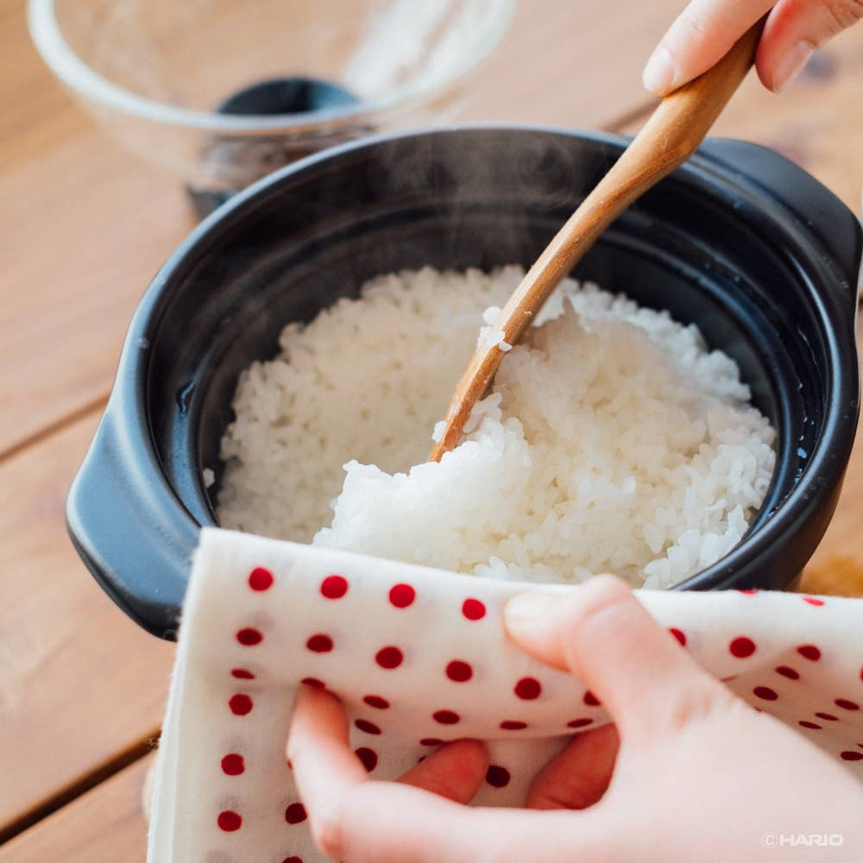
Q1. How long is the cooked white rice at pixel [525, 453], in cm? Reply in plain English.
A1. Approximately 15.2cm.

Q2. Range to the wooden rice paddle at pixel [601, 210], in cm? Reply in plain English.
A2. Looks like 41.6cm.

Q3. The pot handle at pixel [131, 530] — depth, in cm? Reply in plain English.
A3. The depth is 36.1cm.

